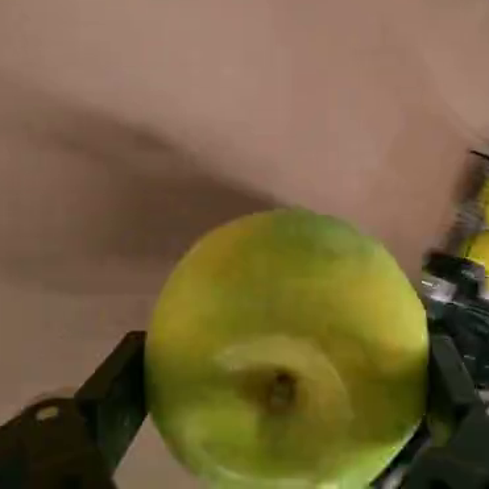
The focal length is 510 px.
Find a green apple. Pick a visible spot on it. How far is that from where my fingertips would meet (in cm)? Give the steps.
Where the fingertips would meet: pixel (291, 345), depth ≈ 15.6 cm
Green apple: pixel (287, 334), depth ≈ 12.0 cm
Forward = object depth - fingertip depth = 12.0 - 15.6 = -3.6 cm
Right of the fingertips ≈ 0.1 cm
Down from the fingertips ≈ -1.5 cm
Straight-line distance = sqrt(forward^2 + right^2 + down^2) = sqrt((-3.6)^2 + 0.1^2 + (-1.5)^2) = 3.9 cm
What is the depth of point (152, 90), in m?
0.47
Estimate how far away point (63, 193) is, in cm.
45.0
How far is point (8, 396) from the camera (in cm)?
48.1
